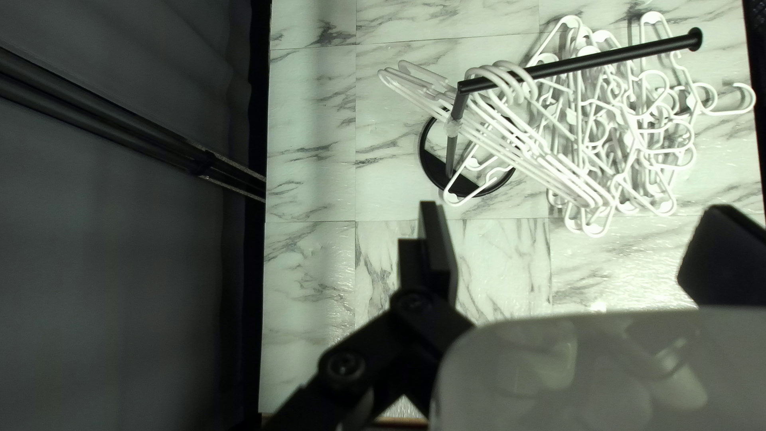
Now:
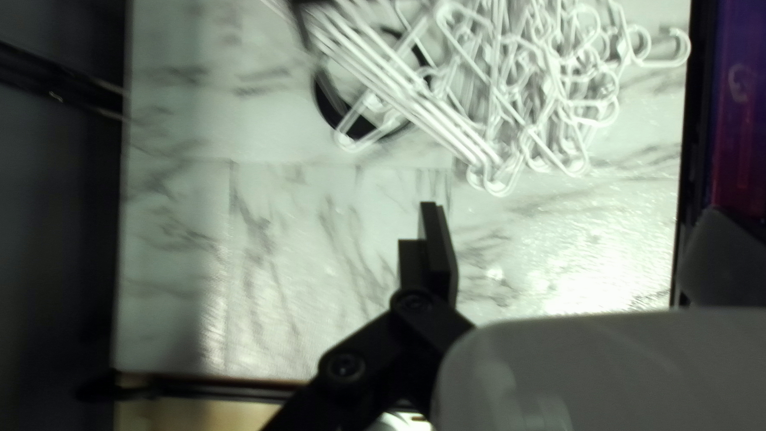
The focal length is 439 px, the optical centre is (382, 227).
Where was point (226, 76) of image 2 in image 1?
[345, 151]
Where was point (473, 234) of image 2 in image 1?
[574, 274]
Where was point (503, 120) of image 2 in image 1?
[589, 170]
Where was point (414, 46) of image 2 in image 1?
[504, 113]
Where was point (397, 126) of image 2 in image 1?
[494, 182]
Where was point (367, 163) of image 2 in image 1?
[471, 216]
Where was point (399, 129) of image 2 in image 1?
[497, 185]
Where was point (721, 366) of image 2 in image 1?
on the gripper
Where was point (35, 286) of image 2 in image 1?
[194, 337]
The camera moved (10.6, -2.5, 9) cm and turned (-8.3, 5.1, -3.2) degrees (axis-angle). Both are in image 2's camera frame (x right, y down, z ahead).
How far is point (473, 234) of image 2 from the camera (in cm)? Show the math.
Match in image 1: (574, 274)
Lens distortion: small
Corrected for the turn = (574, 274) rotated by (8.3, -5.1, 3.2) degrees = (527, 219)
Disparity in x = 527 − 473 = 54 px
Pixels from centre = 527 − 382 = 145 px
Depth = (focal length × move right − pixels from centre × move ahead) / disparity = (439 × 10.6 − 145 × 9) / 54 = (4653.4 − 1305) / 54 = 3348.4 / 54 = 62.0 cm
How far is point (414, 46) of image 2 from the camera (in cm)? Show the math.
Match in image 1: (504, 113)
Lens distortion: small
Corrected for the turn = (504, 113) rotated by (8.3, -5.1, 3.2) degrees = (476, 52)
Disparity in x = 476 − 414 = 62 px
Pixels from centre = 476 − 382 = 94 px
Depth = (focal length × move right − pixels from centre × move ahead) / disparity = (439 × 10.6 − 94 × 9) / 62 = (4653.4 − 846) / 62 = 3807.4 / 62 = 61.4 cm
